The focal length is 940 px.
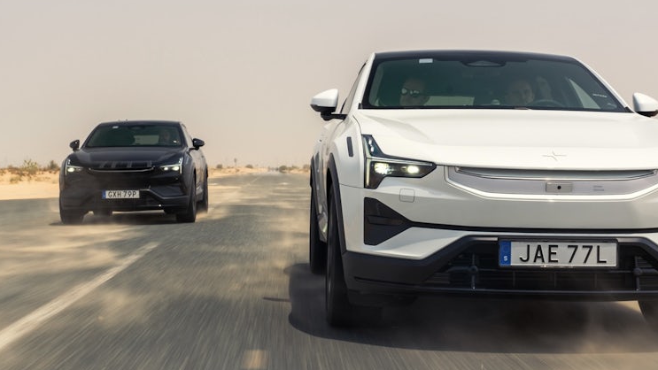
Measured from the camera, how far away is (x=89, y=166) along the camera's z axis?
14.6 meters

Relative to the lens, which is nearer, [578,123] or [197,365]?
[197,365]

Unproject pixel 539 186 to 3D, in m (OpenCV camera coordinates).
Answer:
(1.11, 0.01, 4.89)

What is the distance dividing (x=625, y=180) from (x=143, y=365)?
8.82ft

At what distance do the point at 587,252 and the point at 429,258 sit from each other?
32.2 inches

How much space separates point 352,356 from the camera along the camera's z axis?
16.4 ft

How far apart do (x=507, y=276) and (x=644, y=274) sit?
2.38 feet

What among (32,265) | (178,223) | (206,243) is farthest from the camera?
(178,223)

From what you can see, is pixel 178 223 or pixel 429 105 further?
pixel 178 223

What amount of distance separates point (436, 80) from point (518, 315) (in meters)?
1.94

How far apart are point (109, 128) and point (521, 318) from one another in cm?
1158

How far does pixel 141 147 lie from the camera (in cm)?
1567

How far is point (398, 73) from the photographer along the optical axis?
7.08 metres

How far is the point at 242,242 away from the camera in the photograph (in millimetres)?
11566

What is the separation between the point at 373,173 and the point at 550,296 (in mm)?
1147

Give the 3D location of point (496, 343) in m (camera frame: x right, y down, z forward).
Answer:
(0.95, 0.90, 5.34)

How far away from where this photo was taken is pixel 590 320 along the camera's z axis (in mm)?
6059

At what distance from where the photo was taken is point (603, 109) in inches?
257

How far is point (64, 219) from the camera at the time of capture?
15.0m

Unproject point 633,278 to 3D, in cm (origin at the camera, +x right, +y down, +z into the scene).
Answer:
(160, 49, 489)

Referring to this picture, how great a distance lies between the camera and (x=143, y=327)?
5897mm

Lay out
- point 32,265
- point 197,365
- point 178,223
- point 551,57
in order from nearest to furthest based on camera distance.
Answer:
point 197,365
point 551,57
point 32,265
point 178,223

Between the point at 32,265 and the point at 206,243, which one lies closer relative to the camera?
the point at 32,265
